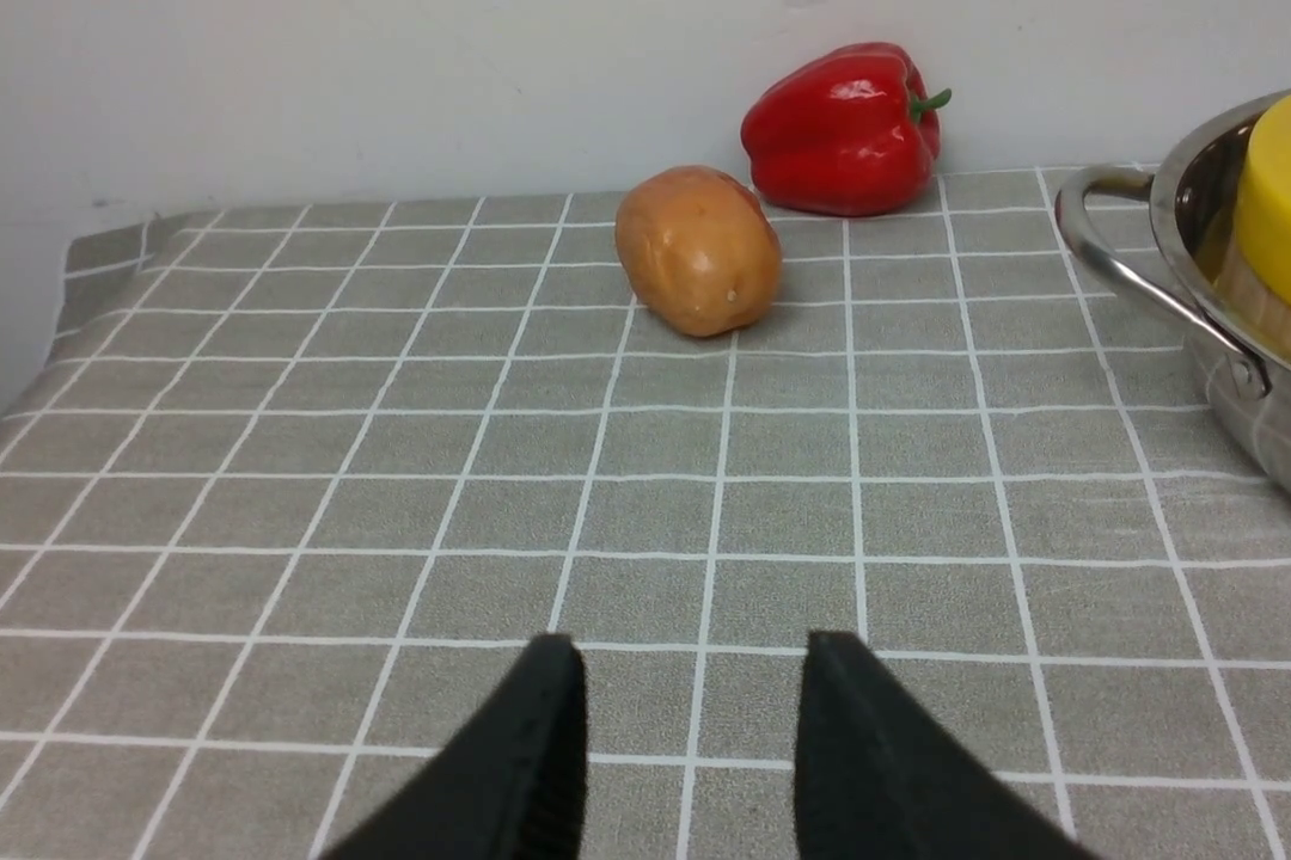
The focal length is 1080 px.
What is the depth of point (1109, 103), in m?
0.524
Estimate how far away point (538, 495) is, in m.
0.372
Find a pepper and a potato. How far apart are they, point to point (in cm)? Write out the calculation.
Pepper: pixel (842, 123), depth ≈ 48.1 cm
Potato: pixel (698, 246), depth ≈ 41.2 cm
Difference in the image plane ≈ 9.4 cm
Depth difference = 48.1 - 41.2 = 6.9 cm
Straight-line distance = √(difference in the image plane² + depth difference²) = √(9.4² + 6.9²) = 11.7 cm
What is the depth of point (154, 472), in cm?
39.9
